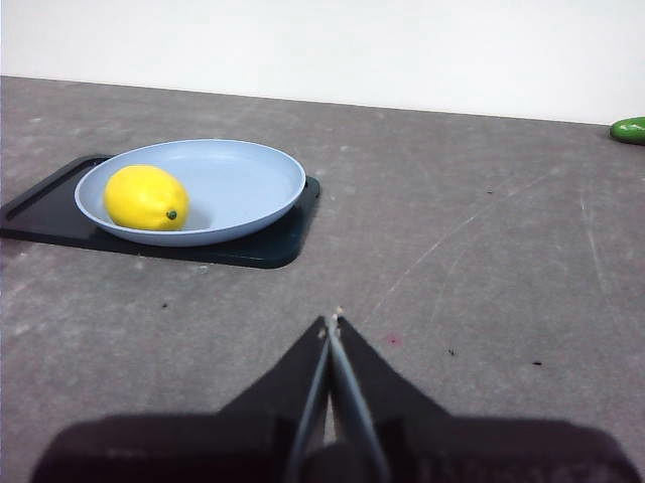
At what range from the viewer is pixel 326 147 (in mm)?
582

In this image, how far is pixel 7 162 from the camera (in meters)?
0.502

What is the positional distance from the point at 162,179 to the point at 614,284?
1.192 feet

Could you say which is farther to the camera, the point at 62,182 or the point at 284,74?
the point at 284,74

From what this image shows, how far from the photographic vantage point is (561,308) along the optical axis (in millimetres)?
332

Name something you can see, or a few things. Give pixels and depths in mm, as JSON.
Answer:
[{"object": "plate", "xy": [242, 181], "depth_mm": 459}, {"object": "lemon", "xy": [147, 198], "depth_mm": 341}]

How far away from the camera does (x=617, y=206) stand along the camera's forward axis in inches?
18.57

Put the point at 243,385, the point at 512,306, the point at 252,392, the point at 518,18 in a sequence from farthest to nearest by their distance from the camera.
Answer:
the point at 518,18 → the point at 512,306 → the point at 243,385 → the point at 252,392

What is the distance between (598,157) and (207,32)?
59.5 centimetres

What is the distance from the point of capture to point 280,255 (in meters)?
0.366

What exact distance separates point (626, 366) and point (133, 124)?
1.999 feet

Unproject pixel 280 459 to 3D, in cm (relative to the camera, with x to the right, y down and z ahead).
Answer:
(-0.7, 3.1, 6.3)

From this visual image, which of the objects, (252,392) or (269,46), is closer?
(252,392)

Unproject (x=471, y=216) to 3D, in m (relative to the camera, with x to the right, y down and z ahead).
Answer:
(0.136, -0.023, 0.442)

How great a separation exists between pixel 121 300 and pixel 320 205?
204 mm

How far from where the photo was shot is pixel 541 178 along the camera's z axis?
0.524 meters

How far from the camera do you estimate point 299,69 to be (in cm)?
72.6

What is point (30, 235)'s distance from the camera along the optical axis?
1.230 feet
